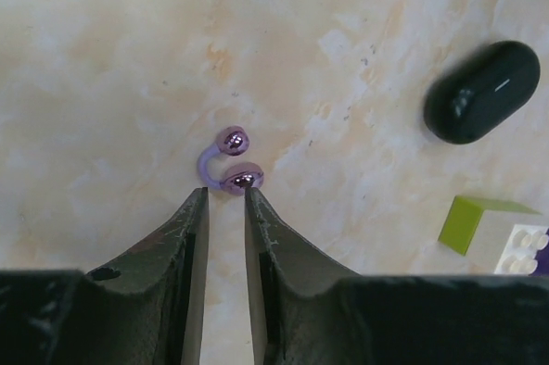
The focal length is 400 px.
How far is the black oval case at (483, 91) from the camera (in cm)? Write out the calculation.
Real size ≈ 6.6 cm
Edges: (431, 130), (535, 53)
Apparent size = sqrt((535 - 431)^2 + (130 - 53)^2) = 129 px
Distance from the camera = focal length * real size / apparent size = 400 * 6.6 / 129 = 20.5 cm
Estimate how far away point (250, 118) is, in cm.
17.7
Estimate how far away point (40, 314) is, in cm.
3.2
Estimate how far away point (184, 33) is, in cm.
15.5
